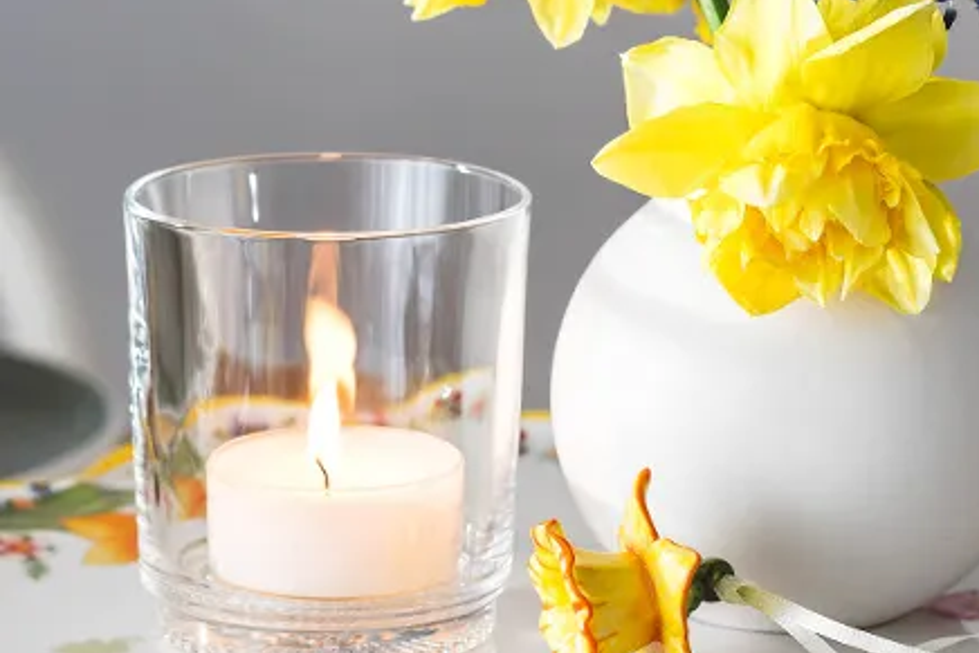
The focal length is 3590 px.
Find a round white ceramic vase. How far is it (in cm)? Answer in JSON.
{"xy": [800, 422], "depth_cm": 55.2}
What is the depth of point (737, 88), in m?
0.542
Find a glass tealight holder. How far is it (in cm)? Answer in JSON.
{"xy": [328, 407], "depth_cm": 56.9}
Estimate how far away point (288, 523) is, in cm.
55.3
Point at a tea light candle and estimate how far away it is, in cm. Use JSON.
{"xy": [335, 512], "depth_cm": 55.2}
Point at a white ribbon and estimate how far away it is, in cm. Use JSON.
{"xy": [888, 647], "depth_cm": 54.0}
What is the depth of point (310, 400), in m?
0.569
